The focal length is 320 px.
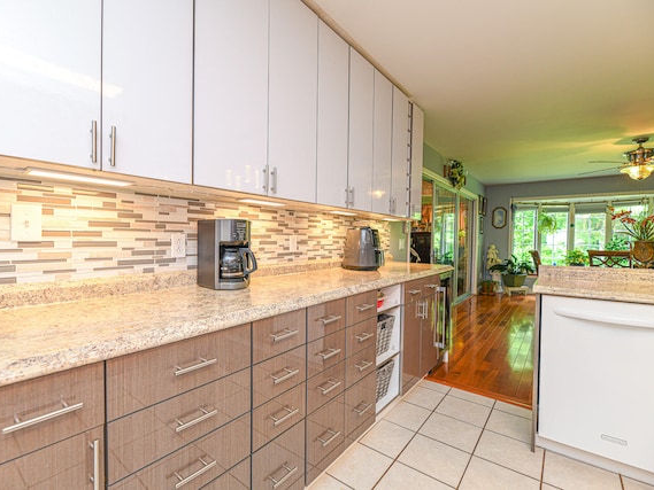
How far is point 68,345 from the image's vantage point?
74 centimetres

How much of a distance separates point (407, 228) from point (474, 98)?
4.40 ft

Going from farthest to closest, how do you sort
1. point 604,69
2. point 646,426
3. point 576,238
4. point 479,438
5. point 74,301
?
point 576,238
point 604,69
point 479,438
point 646,426
point 74,301

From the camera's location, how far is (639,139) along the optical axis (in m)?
3.79

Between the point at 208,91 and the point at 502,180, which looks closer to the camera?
the point at 208,91

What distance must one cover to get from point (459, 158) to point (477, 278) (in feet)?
9.61

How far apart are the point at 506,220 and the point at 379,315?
6.28 m

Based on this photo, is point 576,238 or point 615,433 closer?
point 615,433

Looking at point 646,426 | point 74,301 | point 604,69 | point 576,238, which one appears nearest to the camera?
point 74,301

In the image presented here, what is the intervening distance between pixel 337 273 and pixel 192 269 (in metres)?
0.96

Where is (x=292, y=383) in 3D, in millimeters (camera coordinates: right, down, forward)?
(-137, 562, 1301)

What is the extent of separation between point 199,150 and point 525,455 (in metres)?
2.24

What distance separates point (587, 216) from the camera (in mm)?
6360

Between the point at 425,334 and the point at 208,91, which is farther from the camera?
the point at 425,334

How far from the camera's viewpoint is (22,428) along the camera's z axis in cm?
67

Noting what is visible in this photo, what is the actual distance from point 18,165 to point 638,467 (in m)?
2.80

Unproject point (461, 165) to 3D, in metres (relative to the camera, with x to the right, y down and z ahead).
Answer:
(2.11, -1.24, 4.96)

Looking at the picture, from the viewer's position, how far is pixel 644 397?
4.88 feet

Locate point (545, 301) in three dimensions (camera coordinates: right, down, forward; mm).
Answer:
(1188, 306, 1712)

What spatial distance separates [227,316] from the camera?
1.04 m

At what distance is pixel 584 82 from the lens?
2.48m

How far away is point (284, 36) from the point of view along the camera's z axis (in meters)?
1.60

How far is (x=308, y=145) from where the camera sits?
178 cm
